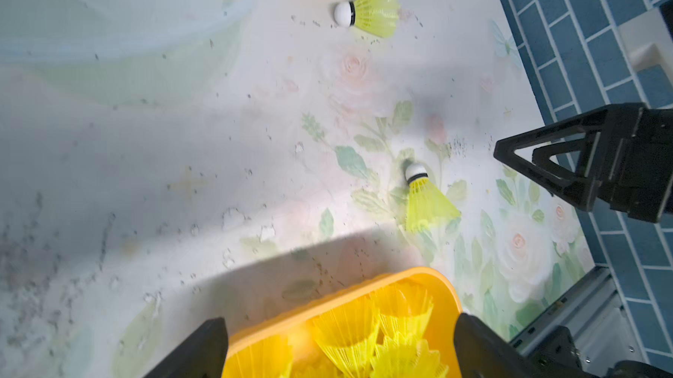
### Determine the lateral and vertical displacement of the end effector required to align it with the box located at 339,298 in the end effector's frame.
left 0.001 m, then down 0.080 m

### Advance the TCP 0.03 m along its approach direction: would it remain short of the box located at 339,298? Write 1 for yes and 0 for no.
1

